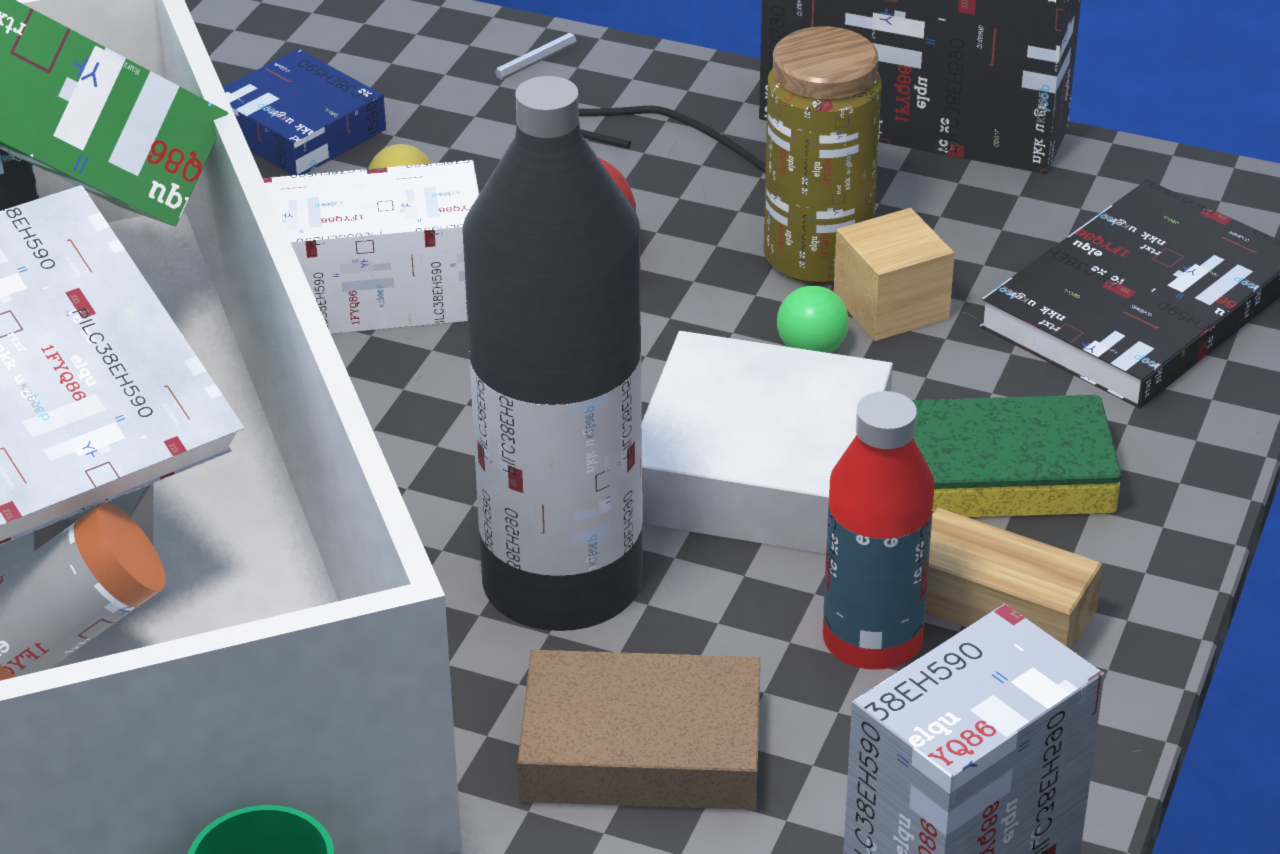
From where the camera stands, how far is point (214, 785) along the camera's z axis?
1.322 m

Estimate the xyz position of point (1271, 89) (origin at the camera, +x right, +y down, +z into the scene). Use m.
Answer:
(0.777, -0.415, 3.511)

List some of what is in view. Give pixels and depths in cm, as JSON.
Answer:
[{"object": "bottle", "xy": [555, 373], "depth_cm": 141.7}]

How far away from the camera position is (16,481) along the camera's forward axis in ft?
4.606

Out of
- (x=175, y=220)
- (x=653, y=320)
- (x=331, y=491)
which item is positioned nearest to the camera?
(x=331, y=491)

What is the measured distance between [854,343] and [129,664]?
0.599 m

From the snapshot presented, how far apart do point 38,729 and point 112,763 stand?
0.141 ft

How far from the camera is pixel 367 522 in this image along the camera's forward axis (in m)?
1.388

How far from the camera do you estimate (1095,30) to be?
3.621 m

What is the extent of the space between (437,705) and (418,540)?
0.079 m

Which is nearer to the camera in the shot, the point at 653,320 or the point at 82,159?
the point at 82,159

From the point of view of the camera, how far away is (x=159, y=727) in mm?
1288

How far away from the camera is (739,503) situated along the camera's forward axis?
156.6 centimetres

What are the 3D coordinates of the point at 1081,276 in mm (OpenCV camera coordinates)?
(269, -92, 1736)

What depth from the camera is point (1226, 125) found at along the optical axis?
3.450 metres

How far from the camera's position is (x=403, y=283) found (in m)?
1.715

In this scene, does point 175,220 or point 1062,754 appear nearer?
point 1062,754

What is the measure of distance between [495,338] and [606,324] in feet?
0.183
